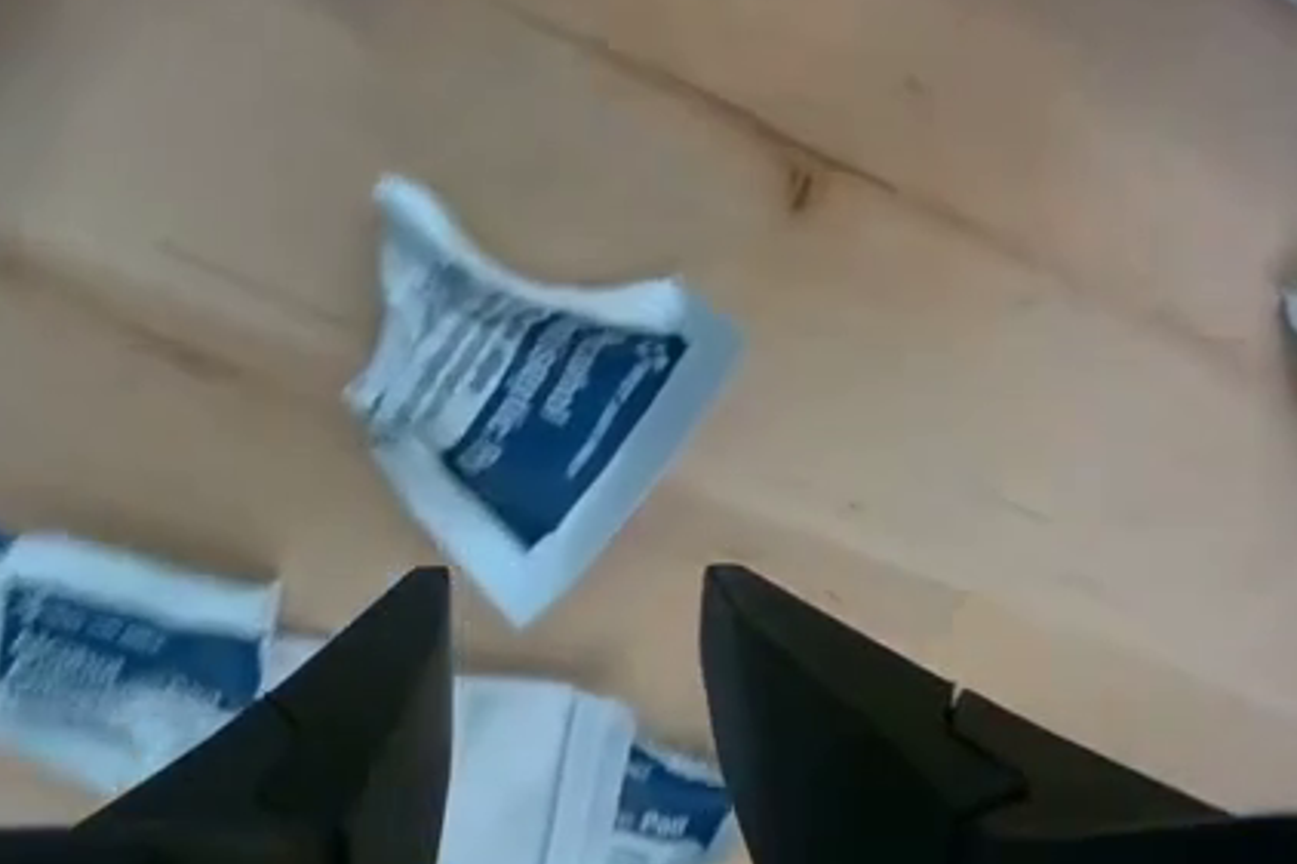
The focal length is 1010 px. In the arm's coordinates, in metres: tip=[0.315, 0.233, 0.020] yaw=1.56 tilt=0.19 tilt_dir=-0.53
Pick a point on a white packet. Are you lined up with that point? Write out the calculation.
White packet: at (533, 392)
Going straight down, the gripper lands at: (606, 501)
Gap right in the image: about -0.010 m
Gap up in the image: about 0.016 m
Image right, in the arm's axes = (cos(yaw), sin(yaw)) = (cos(1.56), sin(1.56)) = (0.011, 1.000)
Image up, in the arm's axes = (-sin(yaw), cos(yaw)) = (-1.000, 0.011)
Move = gap right * image right + gap up * image up = -0.010 * (0.011, 1.000) + 0.016 * (-1.000, 0.011) = (-0.016, -0.010) m
New position = tip + move = (0.315, 0.233) + (-0.016, -0.010) = (0.299, 0.223) m
Distance to move = sqrt((-0.016)^2 + (-0.010)^2) = 0.019 m
Lined up (within 0.02 m)? 0.019 < 0.02, so yes
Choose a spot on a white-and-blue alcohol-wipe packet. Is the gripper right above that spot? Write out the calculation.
White-and-blue alcohol-wipe packet: at (90, 644)
Going straight down, the gripper lands at: (606, 501)
Gap right in the image: about -0.072 m
Gap up in the image: about -0.024 m
Image right, in the arm's axes = (cos(yaw), sin(yaw)) = (cos(1.56), sin(1.56)) = (0.011, 1.000)
Image up, in the arm's axes = (-sin(yaw), cos(yaw)) = (-1.000, 0.011)
Move = gap right * image right + gap up * image up = -0.072 * (0.011, 1.000) + (-0.024) * (-1.000, 0.011) = (0.023, -0.072) m
New position = tip + move = (0.315, 0.233) + (0.023, -0.072) = (0.338, 0.161) m
Distance to move = sqrt(0.023^2 + (-0.072)^2) = 0.076 m
Lined up (within 0.02 m)? 0.076 >= 0.02, so no
